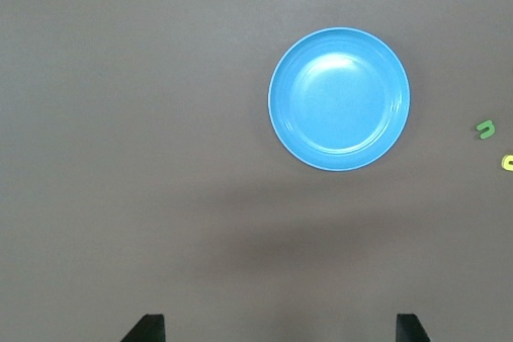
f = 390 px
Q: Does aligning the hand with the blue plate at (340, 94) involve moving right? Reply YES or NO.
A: YES
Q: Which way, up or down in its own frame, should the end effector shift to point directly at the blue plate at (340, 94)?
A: The gripper should go up.
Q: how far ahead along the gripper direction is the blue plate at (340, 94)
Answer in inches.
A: 16.2 in along the approach axis.
